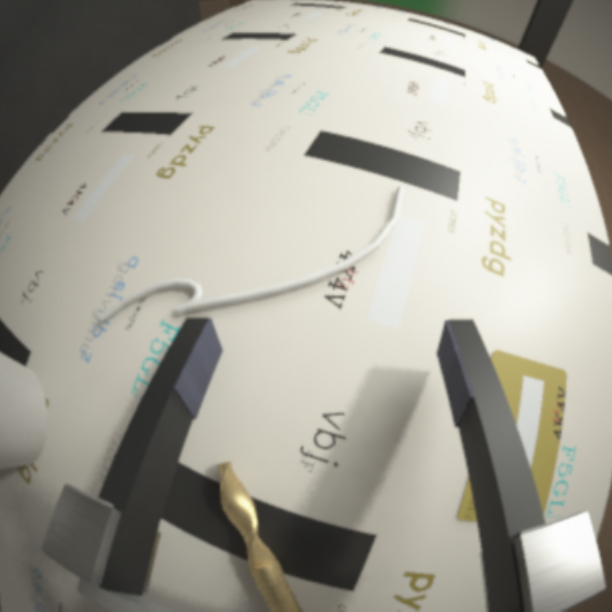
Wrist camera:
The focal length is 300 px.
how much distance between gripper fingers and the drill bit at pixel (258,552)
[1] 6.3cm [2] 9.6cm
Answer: [2] 9.6cm
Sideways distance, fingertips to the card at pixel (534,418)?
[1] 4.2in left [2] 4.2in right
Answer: [2] 4.2in right
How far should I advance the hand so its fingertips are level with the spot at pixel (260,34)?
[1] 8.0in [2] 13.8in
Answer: [2] 13.8in
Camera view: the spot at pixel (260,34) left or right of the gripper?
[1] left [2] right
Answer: [1] left
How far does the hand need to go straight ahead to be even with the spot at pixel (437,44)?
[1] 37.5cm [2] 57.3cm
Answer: [1] 37.5cm
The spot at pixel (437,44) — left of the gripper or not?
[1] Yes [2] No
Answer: [2] No
